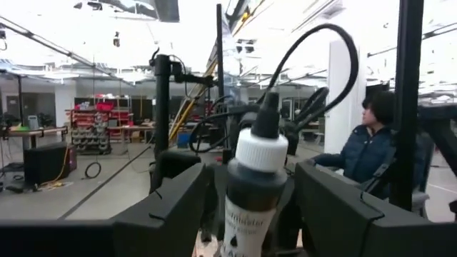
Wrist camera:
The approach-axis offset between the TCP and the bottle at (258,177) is 0.6 centimeters.
